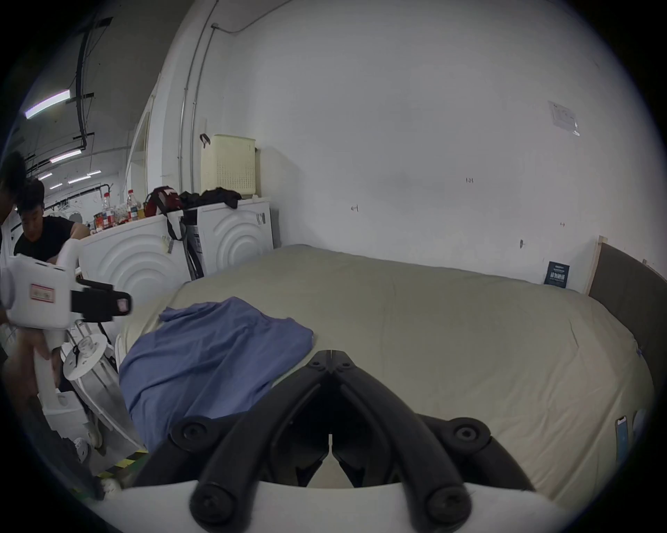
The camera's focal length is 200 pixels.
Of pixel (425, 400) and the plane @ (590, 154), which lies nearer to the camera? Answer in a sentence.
I'd need a view that shows the plane, and this one doesn't.

Find any shirt. Give the pixel, then the depth in millimetres.
(217, 346), 406 millimeters

How far into the scene is pixel (487, 262), counting from the camera? Tell me briefly.
Estimated at 840 millimeters.

